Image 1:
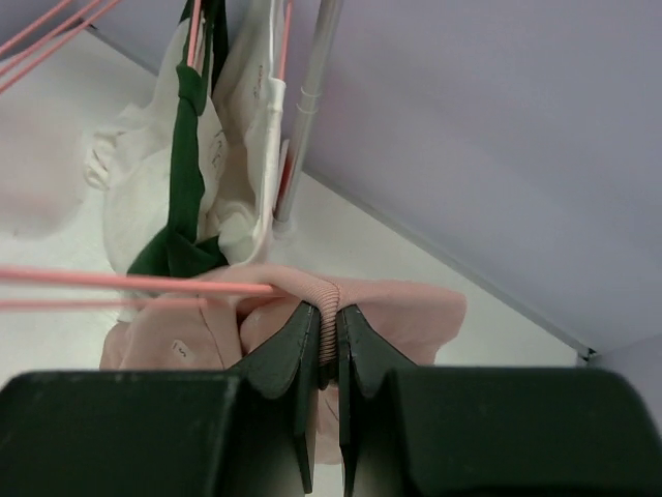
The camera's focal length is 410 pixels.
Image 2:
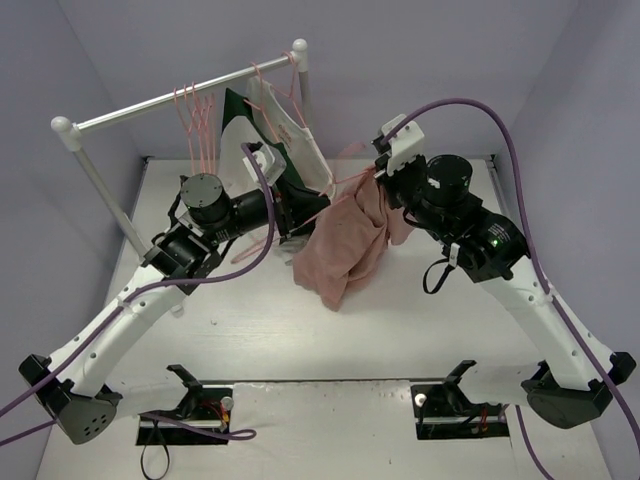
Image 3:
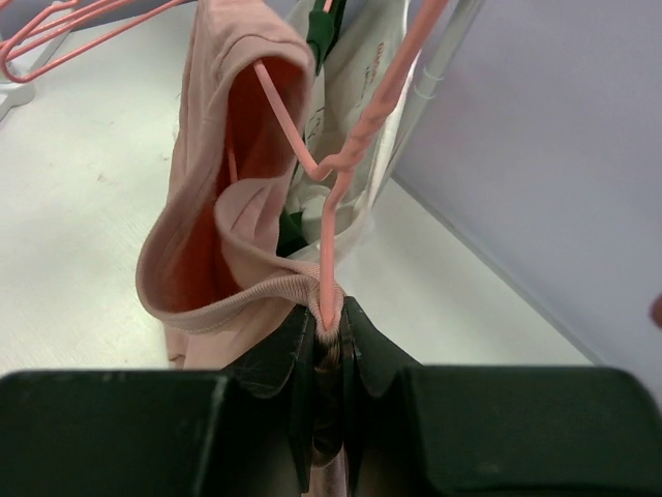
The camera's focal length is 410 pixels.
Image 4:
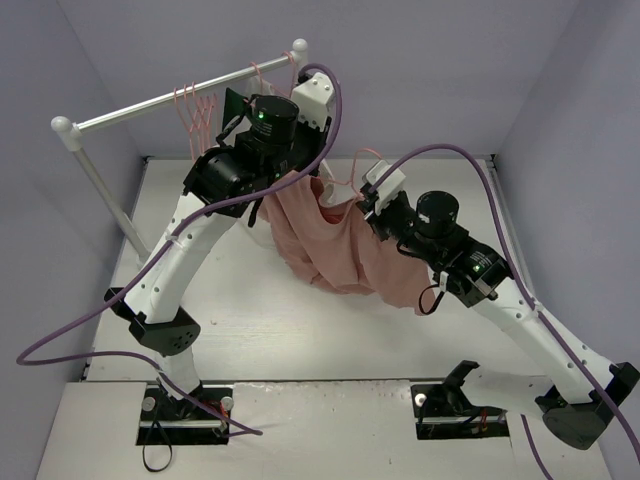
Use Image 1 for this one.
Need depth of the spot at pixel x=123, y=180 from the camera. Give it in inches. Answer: 22.0 inches
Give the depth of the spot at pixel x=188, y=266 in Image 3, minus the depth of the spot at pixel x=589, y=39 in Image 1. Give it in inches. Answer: -10.2 inches
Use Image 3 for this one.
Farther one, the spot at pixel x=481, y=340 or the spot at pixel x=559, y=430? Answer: the spot at pixel x=481, y=340
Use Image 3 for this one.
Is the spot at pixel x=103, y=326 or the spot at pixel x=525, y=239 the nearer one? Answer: the spot at pixel x=103, y=326
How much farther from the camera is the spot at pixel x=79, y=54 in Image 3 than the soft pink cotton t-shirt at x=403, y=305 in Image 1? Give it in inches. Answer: 17.8 inches
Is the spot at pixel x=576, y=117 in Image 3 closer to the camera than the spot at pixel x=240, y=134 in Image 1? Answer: yep
